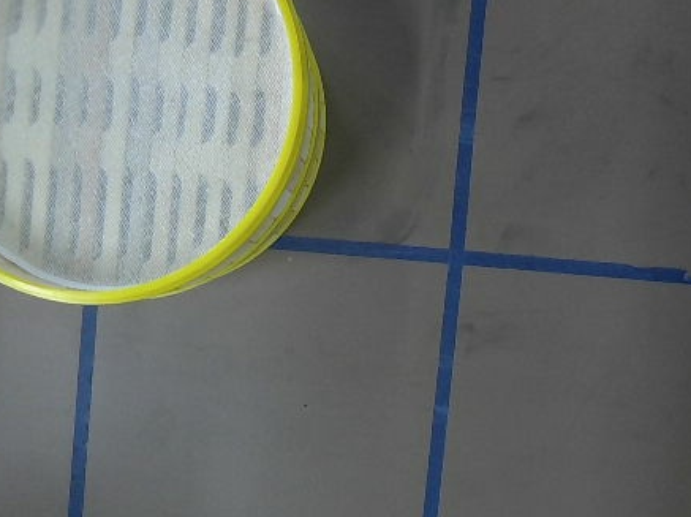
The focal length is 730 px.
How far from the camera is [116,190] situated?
412 mm

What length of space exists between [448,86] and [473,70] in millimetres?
19

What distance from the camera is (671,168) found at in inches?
18.82

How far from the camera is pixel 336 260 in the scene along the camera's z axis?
49.1cm

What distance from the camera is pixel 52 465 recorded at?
0.507m

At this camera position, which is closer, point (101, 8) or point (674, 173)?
point (101, 8)

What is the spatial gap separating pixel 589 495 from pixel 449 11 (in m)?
0.338

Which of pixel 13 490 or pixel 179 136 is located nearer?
pixel 179 136

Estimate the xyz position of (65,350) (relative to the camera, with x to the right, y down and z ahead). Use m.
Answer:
(-0.191, 0.063, 0.503)

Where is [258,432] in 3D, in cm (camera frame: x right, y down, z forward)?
(-5.9, 11.9, 49.9)

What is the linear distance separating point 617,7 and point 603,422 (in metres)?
0.276

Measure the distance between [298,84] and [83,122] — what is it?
0.424ft

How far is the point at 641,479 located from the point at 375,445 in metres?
0.182

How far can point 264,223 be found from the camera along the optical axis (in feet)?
1.278

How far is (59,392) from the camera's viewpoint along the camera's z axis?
50.4 centimetres

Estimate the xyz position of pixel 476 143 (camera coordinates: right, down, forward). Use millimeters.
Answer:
(87, -77, 484)

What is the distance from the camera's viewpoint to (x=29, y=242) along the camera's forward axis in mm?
412

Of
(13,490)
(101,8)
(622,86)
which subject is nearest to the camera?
(101,8)

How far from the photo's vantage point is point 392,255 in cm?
48.9

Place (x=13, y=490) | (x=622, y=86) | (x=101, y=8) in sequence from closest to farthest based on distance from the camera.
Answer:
(x=101, y=8) → (x=622, y=86) → (x=13, y=490)

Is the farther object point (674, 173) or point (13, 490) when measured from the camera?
point (13, 490)

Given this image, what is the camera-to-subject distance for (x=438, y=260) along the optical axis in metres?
0.488

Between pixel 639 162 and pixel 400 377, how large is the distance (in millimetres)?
214
